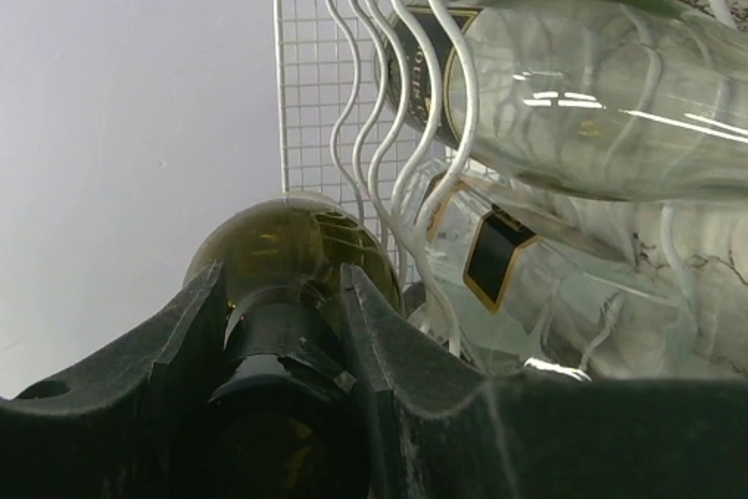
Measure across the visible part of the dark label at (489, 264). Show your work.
Real size ≈ 3.7 cm
Edge pixels: (474, 293), (514, 219)
Apparent size = sqrt((514 - 474)^2 + (293 - 219)^2) = 84 px
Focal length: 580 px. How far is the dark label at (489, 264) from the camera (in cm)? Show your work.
Depth = focal length * real size / apparent size = 580 * 3.7 / 84 = 25.5 cm
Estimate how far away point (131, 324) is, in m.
0.52
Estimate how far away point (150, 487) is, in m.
0.08
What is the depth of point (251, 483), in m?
0.09
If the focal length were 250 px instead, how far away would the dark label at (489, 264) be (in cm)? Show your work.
Depth = focal length * real size / apparent size = 250 * 3.7 / 84 = 11.0 cm
